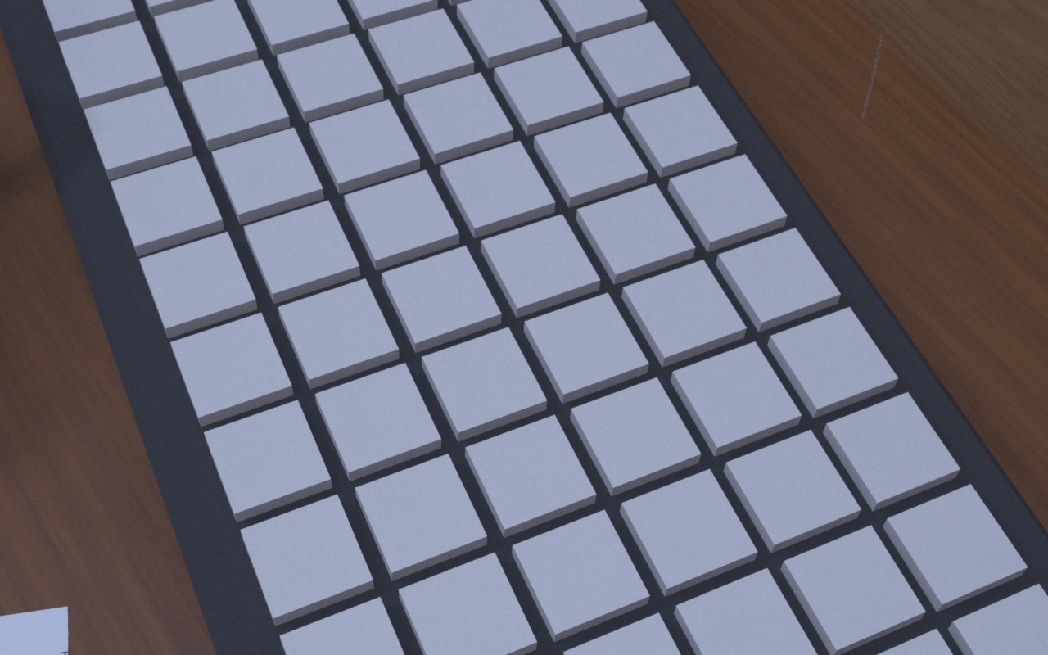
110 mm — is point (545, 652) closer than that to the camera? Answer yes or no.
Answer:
No.
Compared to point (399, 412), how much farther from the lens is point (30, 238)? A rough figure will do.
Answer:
38 mm.
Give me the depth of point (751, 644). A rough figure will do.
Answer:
222 mm.
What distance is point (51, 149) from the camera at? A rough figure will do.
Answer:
275 mm.
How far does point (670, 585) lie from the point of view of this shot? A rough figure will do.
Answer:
227 mm.
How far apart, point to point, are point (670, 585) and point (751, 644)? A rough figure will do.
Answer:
15 mm.
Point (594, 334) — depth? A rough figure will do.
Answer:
252 mm.
